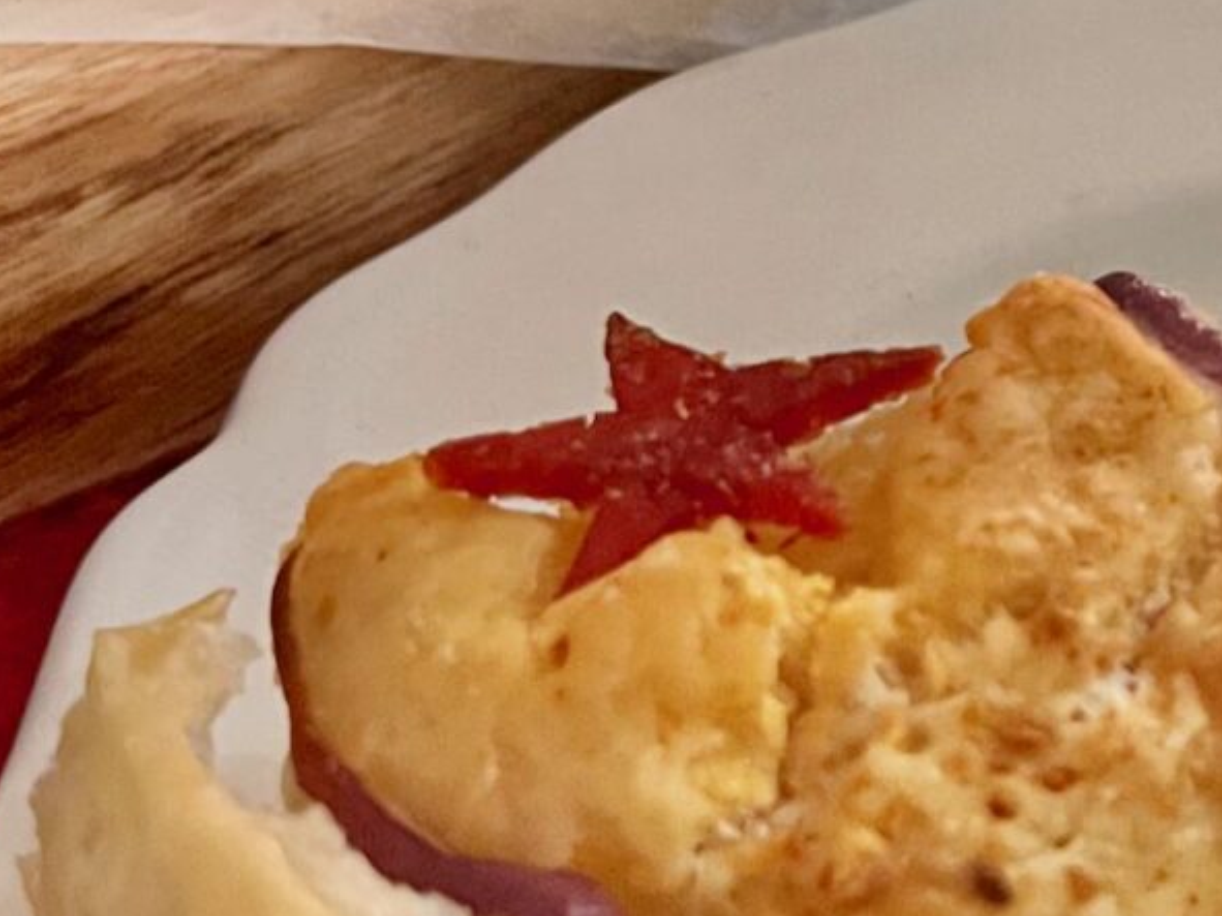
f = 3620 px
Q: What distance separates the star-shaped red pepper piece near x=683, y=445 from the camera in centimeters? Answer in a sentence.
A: It's roughly 23.6 centimeters from the lens.
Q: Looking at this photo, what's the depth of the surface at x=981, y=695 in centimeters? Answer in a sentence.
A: It's 22.5 centimeters away.
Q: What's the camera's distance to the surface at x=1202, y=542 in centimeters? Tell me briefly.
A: Depth: 23.2 centimeters.
